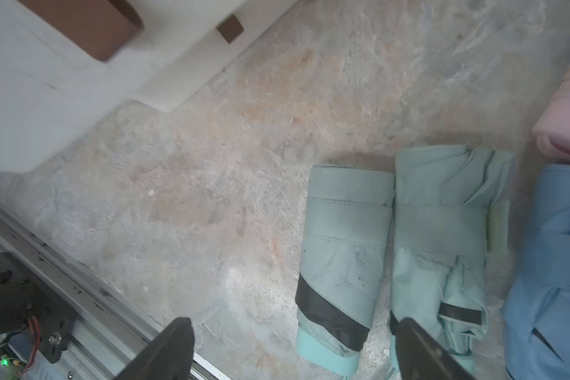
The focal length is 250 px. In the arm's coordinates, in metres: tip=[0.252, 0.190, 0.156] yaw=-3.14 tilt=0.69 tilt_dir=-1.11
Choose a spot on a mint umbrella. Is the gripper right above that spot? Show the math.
Mint umbrella: at (345, 242)
Going straight down, the gripper lands at: (343, 271)
Offset right in the image ≈ 0.003 m
Offset up in the image ≈ 0.021 m
Image right, in the arm's axes = (cos(yaw), sin(yaw)) = (cos(-3.14), sin(-3.14)) = (-1.000, -0.002)
Image up, in the arm's axes = (-sin(yaw), cos(yaw)) = (0.002, -1.000)
Move = offset right × image right + offset up × image up = 0.003 × (-1.000, -0.002) + 0.021 × (0.002, -1.000) = (-0.003, -0.021) m
Target = tip + move = (0.252, 0.190) + (-0.003, -0.021) = (0.249, 0.169) m
Length of the move = √((-0.003)² + (-0.021)²) = 0.021 m
Lined up (within 0.02 m)? 0.021 ≥ 0.02, so no
